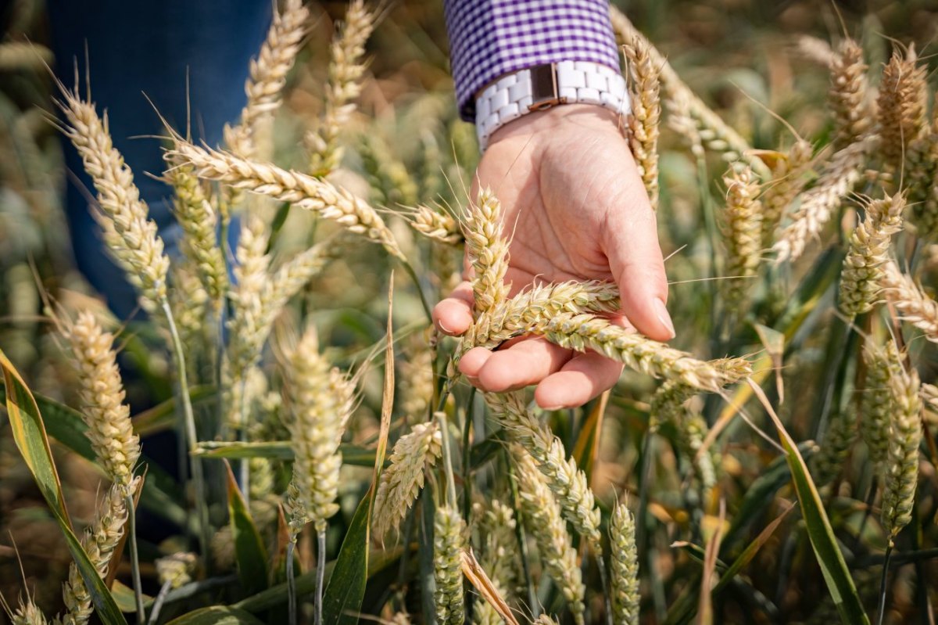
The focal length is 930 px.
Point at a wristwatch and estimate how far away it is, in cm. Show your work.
Location: (547, 93)
Edge pixels: (475, 108), (624, 78)
Apparent span = sqrt((624 - 475)**2 + (108 - 78)**2) = 152 px
Actual span ~ 7.4 cm
Depth = focal length * actual span / apparent span = 930 * 7.4 / 152 = 45.3 cm
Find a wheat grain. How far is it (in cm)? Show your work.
Location: (289, 189)
Edge pixels: (177, 146), (403, 257)
Apparent span = sqrt((403 - 177)**2 + (257 - 146)**2) = 252 px
Actual span ~ 9.9 cm
Depth = focal length * actual span / apparent span = 930 * 9.9 / 252 = 36.5 cm
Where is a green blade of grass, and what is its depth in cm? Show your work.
Location: (819, 527)
Edge pixels: (753, 383), (857, 623)
Apparent span = sqrt((857 - 753)**2 + (623 - 383)**2) = 262 px
Actual span ~ 10.1 cm
Depth = focal length * actual span / apparent span = 930 * 10.1 / 262 = 35.9 cm
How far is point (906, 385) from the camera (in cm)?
34.6
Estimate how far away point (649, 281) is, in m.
0.339
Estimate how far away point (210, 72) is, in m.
0.521
